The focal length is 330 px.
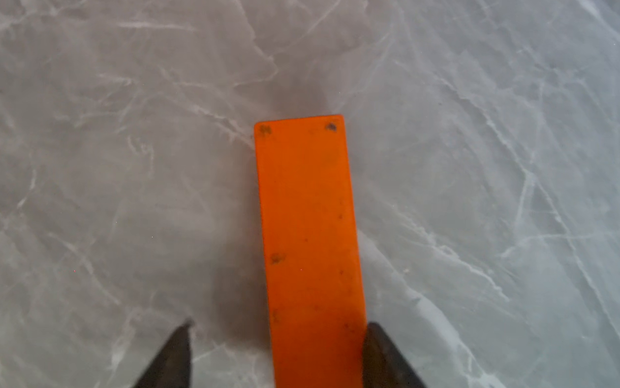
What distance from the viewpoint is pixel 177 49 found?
0.365 ft

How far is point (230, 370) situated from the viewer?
0.114 meters

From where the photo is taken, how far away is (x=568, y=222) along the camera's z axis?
0.414 ft

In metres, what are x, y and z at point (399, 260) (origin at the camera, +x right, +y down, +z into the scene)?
(0.030, 0.021, 0.120)

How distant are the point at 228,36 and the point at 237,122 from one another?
3.0 cm

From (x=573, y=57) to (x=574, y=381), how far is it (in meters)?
0.105

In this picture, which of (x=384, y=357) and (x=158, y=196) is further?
(x=158, y=196)

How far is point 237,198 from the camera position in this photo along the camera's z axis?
4.49 inches

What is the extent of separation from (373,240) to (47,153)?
0.383 ft

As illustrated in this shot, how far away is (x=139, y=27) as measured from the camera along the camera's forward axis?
11.0 centimetres

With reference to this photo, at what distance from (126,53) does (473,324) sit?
0.491 feet

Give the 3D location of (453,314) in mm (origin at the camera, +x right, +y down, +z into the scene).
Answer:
(48, 37, 122)

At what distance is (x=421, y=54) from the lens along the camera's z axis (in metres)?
0.121

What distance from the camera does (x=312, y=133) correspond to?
10.3 centimetres

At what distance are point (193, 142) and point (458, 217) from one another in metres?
0.096

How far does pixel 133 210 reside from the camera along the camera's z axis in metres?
0.110

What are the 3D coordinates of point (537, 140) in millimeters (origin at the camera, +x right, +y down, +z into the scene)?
(81, -19, 125)

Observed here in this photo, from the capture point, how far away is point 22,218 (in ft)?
0.347

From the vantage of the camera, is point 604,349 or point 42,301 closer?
point 42,301

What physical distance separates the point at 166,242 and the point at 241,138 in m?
0.042

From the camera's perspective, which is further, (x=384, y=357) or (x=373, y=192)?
(x=373, y=192)
